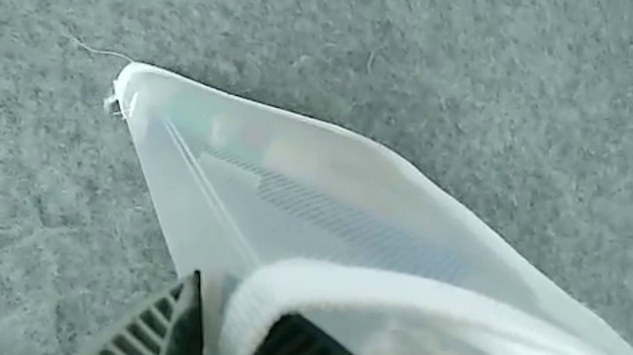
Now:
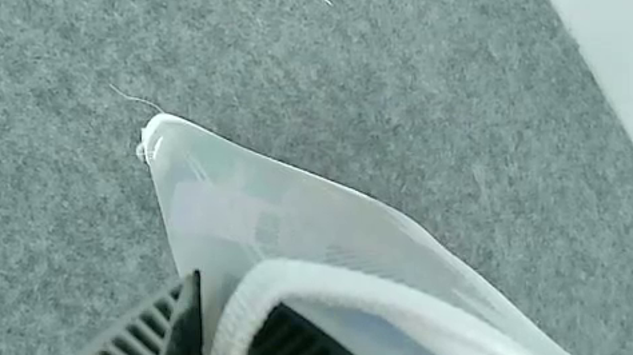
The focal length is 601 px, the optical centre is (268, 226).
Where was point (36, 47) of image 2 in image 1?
out of view
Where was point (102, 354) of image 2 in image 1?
on the gripper
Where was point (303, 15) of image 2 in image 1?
out of view
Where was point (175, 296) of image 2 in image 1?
on the gripper
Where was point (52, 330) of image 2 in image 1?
out of view
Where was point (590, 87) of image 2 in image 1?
out of view
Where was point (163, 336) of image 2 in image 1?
on the gripper
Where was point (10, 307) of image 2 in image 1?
out of view
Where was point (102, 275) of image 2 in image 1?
out of view
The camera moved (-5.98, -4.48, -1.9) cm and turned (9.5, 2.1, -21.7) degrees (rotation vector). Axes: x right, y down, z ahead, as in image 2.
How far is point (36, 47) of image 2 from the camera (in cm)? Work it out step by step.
Match in image 1: out of view, so can't triangulate
Estimated depth ≈ 29.3 cm
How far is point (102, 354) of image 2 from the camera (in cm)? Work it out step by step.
Match in image 1: it moves with the camera, so can't triangulate
Estimated depth ≈ 10.3 cm
